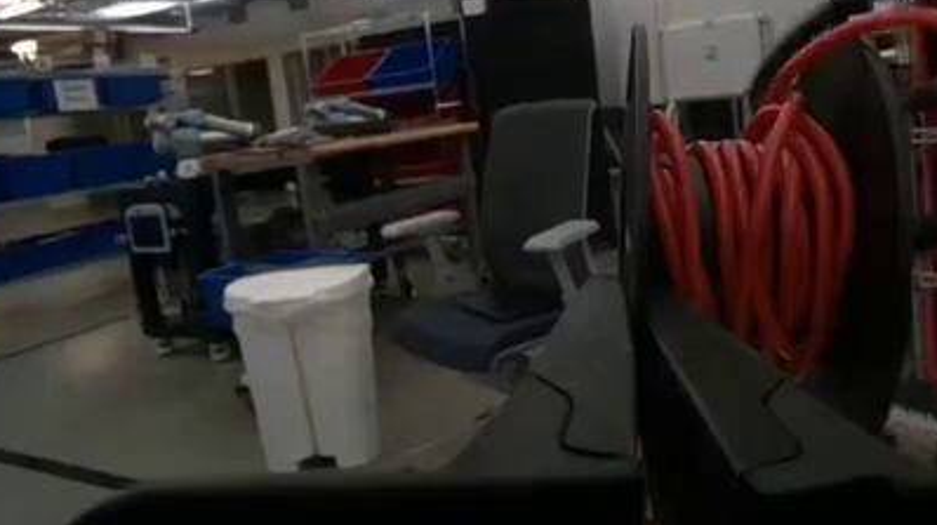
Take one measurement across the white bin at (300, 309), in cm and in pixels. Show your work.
Actual size ≈ 38.0 cm
Edges: (248, 372), (373, 363)
Size in pixels = sqrt((373 - 248)^2 + (372 - 363)^2) = 125 px
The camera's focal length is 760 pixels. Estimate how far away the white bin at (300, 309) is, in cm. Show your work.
Distance = focal length * actual size / size in pixels = 760 * 38.0 / 125 = 231.0 cm
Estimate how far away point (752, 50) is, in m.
4.756
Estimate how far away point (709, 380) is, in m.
0.075
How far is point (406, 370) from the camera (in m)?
3.096
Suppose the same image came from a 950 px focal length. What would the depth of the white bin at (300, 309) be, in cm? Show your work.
Distance = focal length * actual size / size in pixels = 950 * 38.0 / 125 = 288.8 cm
